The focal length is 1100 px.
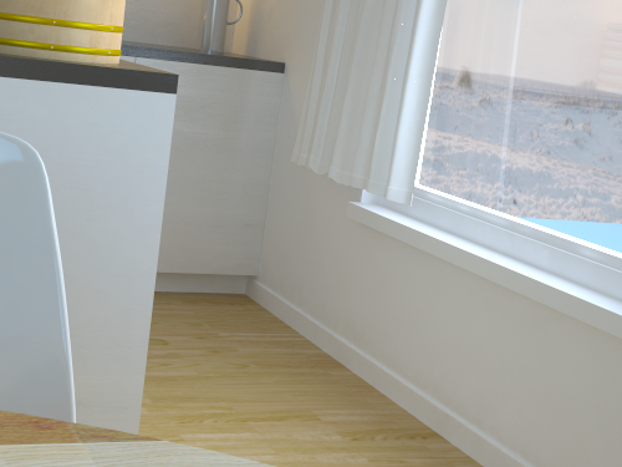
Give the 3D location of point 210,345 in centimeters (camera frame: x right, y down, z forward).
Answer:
(-34, 38, 371)

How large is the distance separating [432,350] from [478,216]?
16.2 inches

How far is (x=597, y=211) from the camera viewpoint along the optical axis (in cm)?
276

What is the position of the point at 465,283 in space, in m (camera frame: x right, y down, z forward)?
(0.43, 0.14, 3.09)

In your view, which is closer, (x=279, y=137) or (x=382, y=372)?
(x=382, y=372)

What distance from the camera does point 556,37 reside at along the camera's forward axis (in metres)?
2.93

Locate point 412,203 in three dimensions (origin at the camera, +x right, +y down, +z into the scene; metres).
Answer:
(0.32, -0.09, 3.48)

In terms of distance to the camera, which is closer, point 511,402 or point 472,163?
point 511,402

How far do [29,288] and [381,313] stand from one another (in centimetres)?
228

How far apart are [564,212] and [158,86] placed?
1189 mm

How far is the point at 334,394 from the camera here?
3386 mm

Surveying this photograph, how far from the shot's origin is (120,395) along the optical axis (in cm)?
232

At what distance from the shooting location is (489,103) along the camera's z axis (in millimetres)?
3190

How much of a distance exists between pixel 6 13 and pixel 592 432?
1.61 metres

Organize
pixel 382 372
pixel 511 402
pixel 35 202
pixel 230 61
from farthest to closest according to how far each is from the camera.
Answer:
pixel 230 61, pixel 382 372, pixel 511 402, pixel 35 202

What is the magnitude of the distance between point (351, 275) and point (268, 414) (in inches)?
28.7

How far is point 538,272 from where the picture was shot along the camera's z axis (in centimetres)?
284

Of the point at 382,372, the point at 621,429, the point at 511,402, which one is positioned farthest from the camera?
the point at 382,372

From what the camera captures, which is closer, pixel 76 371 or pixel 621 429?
pixel 76 371

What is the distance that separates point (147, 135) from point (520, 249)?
3.90ft

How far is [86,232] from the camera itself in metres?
2.21

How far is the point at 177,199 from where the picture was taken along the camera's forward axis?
419 cm

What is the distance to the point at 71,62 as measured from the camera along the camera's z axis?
215 centimetres
